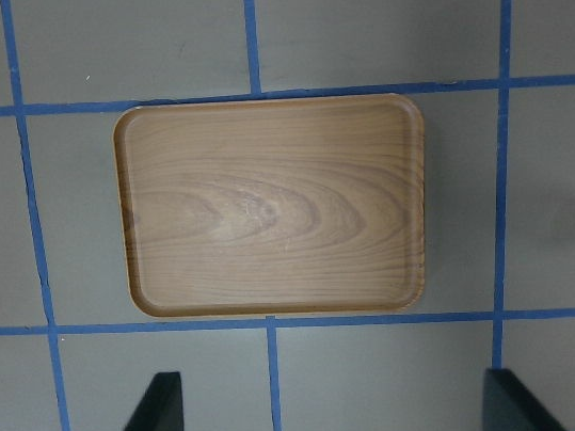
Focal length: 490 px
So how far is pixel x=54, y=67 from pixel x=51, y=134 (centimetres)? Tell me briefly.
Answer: Close to 6.8 cm.
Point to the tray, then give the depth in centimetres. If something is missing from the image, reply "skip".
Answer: x=266, y=204, 51.4 cm
